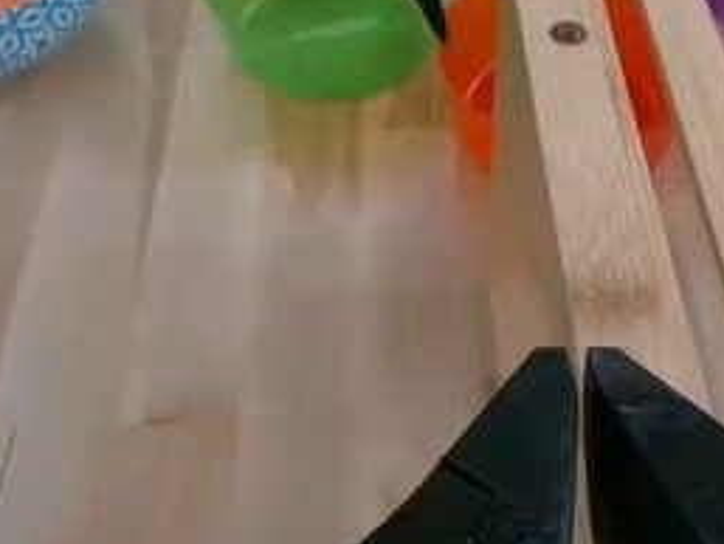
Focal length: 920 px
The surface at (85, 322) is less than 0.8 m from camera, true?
Yes
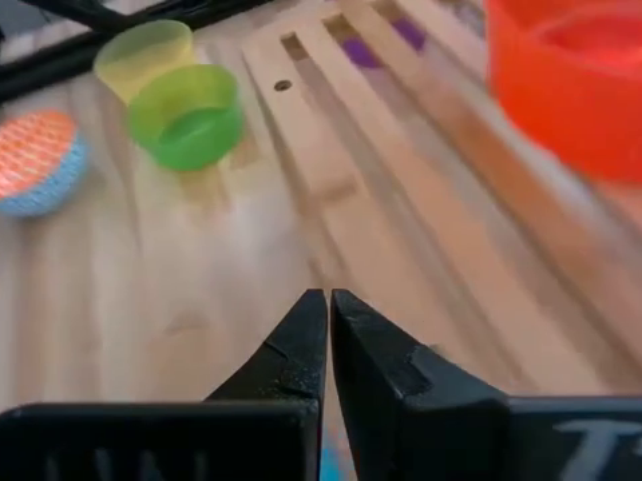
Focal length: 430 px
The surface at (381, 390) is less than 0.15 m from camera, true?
Yes
